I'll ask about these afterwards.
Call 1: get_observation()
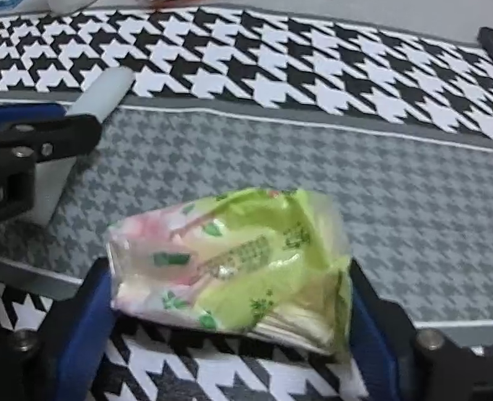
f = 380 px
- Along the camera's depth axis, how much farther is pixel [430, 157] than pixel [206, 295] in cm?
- about 8.4 cm
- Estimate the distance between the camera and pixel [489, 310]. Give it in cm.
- about 13.2 cm
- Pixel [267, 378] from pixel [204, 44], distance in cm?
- about 20.7 cm
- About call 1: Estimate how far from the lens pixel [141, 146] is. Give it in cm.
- about 18.1 cm
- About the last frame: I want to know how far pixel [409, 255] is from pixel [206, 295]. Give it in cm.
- about 9.3 cm
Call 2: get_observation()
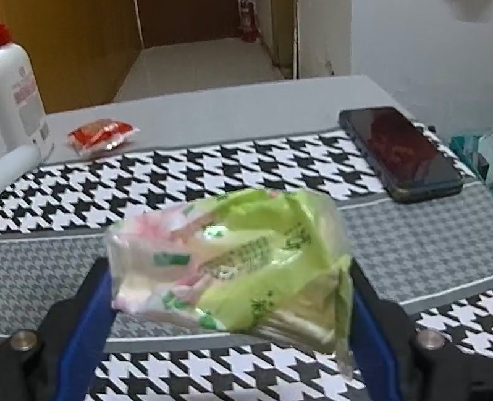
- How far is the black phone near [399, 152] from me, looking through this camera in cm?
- about 34.6 cm
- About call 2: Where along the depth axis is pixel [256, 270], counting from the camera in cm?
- about 10.1 cm
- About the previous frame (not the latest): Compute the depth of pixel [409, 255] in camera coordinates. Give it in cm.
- about 14.8 cm
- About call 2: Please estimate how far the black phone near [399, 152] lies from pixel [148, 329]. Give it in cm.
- about 27.3 cm
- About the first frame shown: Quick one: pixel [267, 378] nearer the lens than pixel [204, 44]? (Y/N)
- Y
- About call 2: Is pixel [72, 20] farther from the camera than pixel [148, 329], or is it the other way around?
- pixel [72, 20]
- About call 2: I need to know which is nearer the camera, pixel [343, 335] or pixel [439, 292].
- pixel [343, 335]
